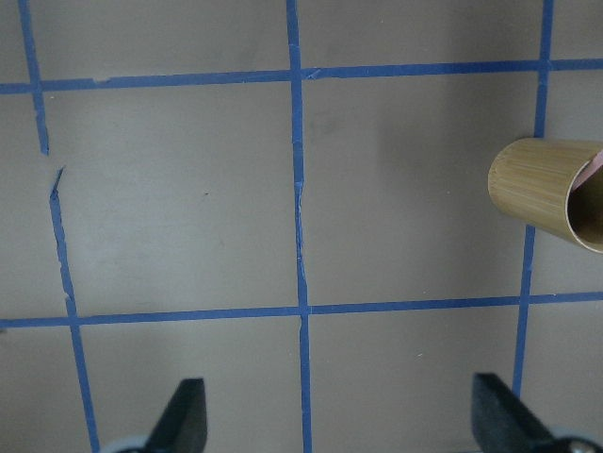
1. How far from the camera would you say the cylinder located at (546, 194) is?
341 mm.
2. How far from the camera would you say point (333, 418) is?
501 mm.
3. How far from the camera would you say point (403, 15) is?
405 mm.
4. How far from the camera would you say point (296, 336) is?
476 mm.
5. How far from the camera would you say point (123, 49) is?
406 mm.
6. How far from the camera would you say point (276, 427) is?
502 mm.
